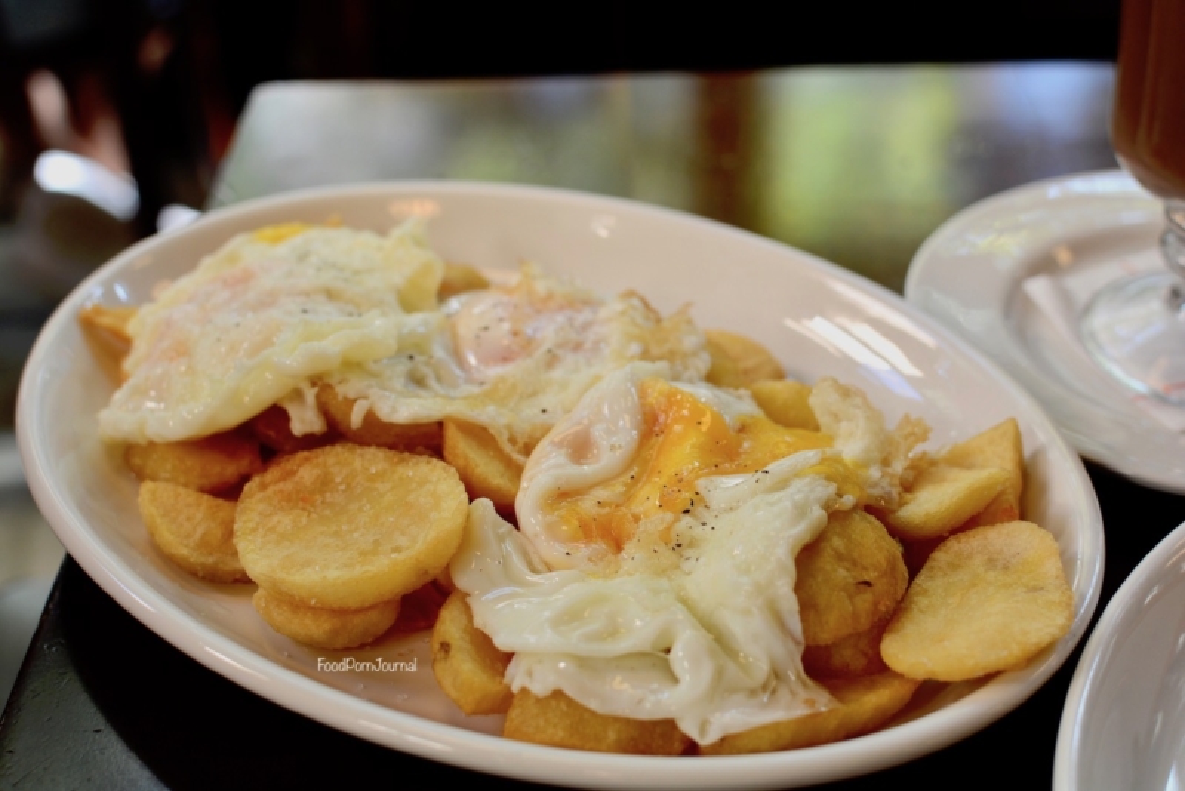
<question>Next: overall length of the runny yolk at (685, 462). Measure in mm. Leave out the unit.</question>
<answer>65</answer>
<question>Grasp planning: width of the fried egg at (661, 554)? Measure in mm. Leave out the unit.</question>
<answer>93</answer>
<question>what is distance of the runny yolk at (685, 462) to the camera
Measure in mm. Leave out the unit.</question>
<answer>368</answer>
